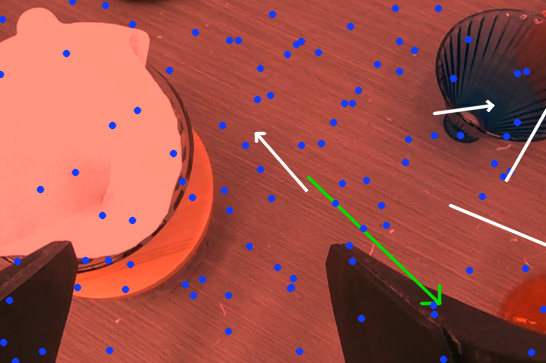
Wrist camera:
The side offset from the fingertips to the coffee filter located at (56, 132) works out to 6.3 cm left.
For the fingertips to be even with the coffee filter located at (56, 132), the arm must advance 7.6 cm.
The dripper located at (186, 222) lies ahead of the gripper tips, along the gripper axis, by 7.5 cm.
